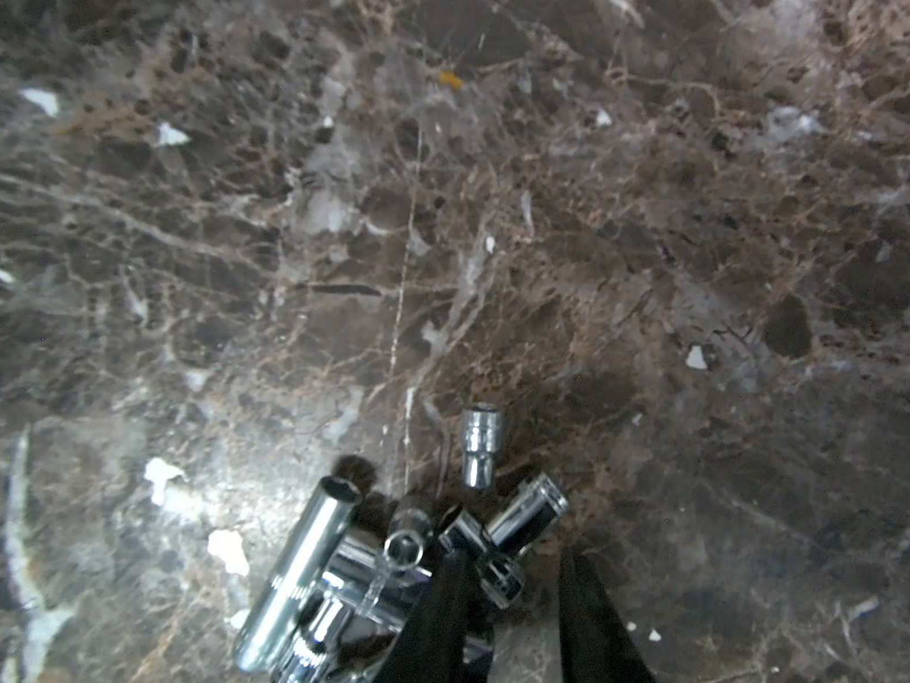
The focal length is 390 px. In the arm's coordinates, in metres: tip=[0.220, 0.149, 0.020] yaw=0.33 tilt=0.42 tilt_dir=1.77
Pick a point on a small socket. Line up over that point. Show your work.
Small socket: pixel (502, 576)
Spot straight below the gripper: (509, 553)
Gap right in the image: about -0.002 m
Gap up in the image: about -0.006 m
Image right, in the arm's axes = (cos(yaw), sin(yaw)) = (cos(0.33), sin(0.33)) = (0.946, 0.324)
Image up, in the arm's axes = (-sin(yaw), cos(yaw)) = (-0.324, 0.946)
Move = gap right * image right + gap up * image up = -0.002 * (0.946, 0.324) + (-0.006) * (-0.324, 0.946) = (0.000, -0.006) m
Target = tip + move = (0.220, 0.149) + (0.000, -0.006) = (0.220, 0.143) m
Length of the move = sqrt(0.000^2 + (-0.006)^2) = 0.006 m
Lined up to begin with (within 0.02 m)? 0.006 < 0.02, so yes
